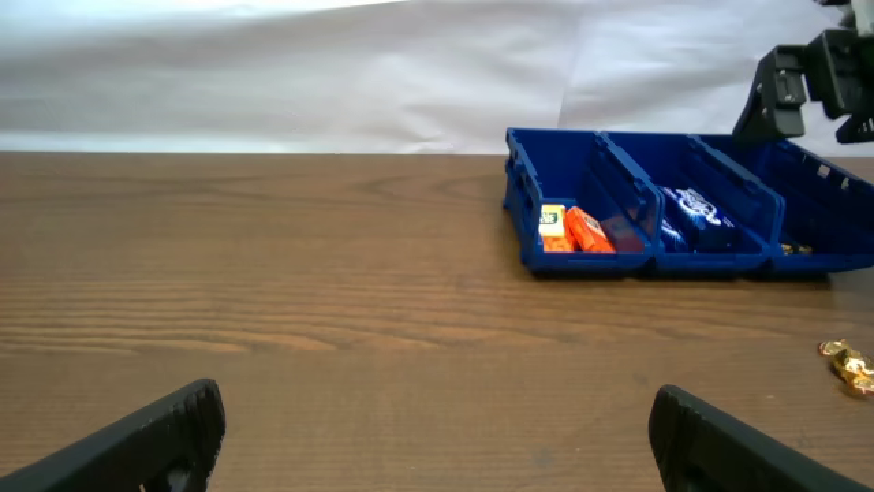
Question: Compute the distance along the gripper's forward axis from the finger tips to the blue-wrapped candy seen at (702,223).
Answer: approx. 0.30 m

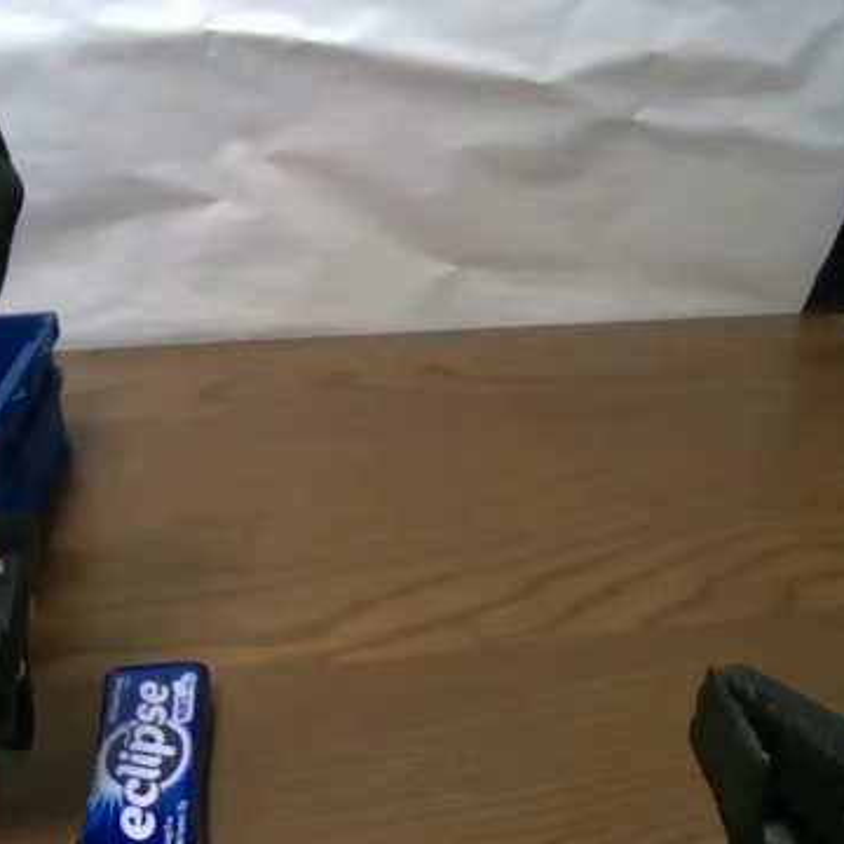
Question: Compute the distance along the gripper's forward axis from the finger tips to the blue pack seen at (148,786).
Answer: approx. 0.09 m

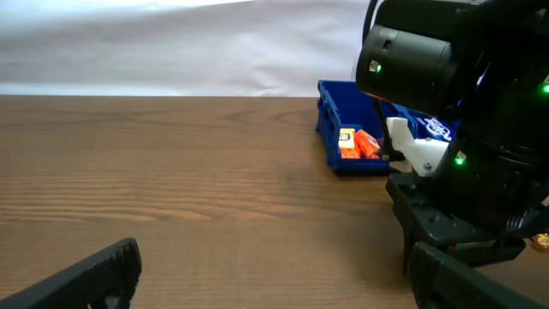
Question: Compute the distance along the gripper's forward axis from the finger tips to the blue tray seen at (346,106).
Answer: approx. 0.41 m

